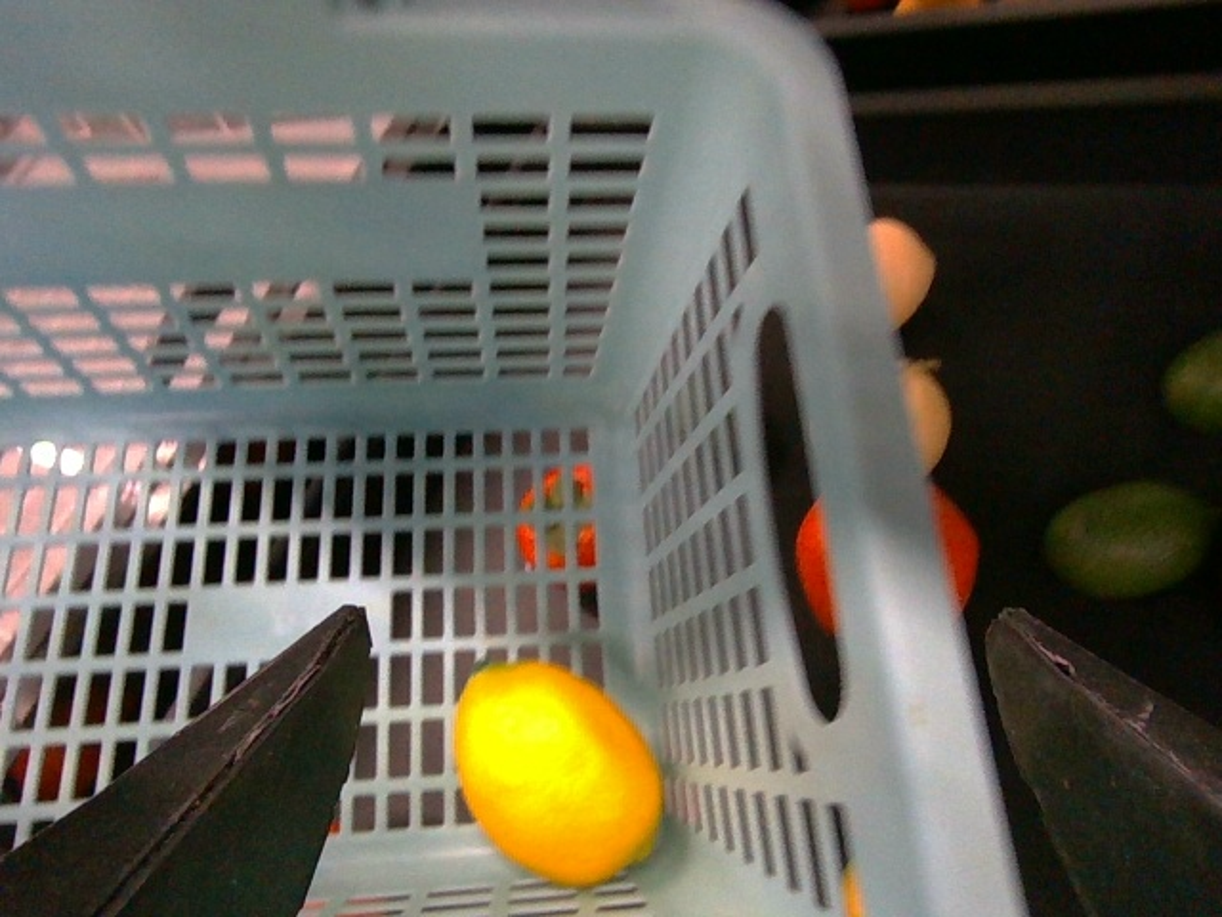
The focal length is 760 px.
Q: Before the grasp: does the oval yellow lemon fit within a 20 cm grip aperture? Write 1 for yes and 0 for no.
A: 1
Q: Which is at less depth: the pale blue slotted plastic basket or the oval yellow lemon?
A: The pale blue slotted plastic basket is closer to the camera.
